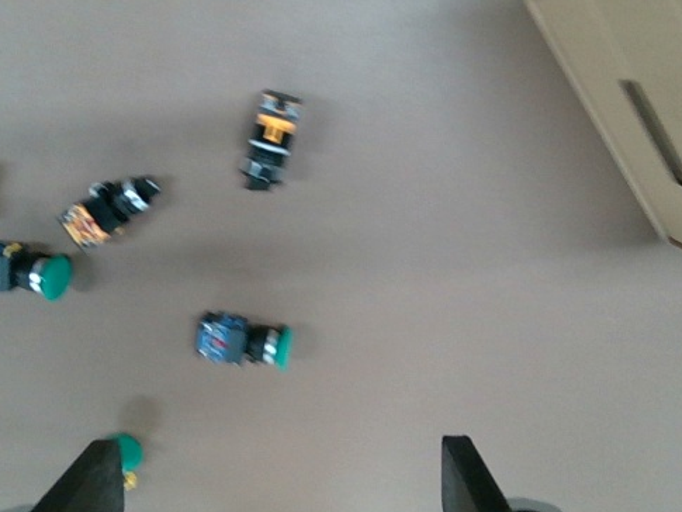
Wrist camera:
Depth of the surface at (x=201, y=321) from the viewer? Tell me briefly.
In camera coordinates, the surface at (x=201, y=321) has a depth of 474 millimeters.
what depth is the surface at (x=196, y=141) at
Tell me briefly.
The surface at (x=196, y=141) lies at roughly 428 millimeters from the camera.
How far would I have to move to get from the surface at (x=678, y=415) to the surface at (x=658, y=314) in a straight line? Tell me briefly.
Going straight from the surface at (x=678, y=415) to the surface at (x=658, y=314) covers 114 millimeters.
How far apart, point to point, are the surface at (x=387, y=113) and the surface at (x=196, y=141)? Tell me briefly.
As the crow flies, the surface at (x=387, y=113) to the surface at (x=196, y=141) is 153 millimeters.
please estimate depth for the surface at (x=281, y=206)
Tell me briefly.
Relative to the camera, the surface at (x=281, y=206) sits at a depth of 449 millimeters.
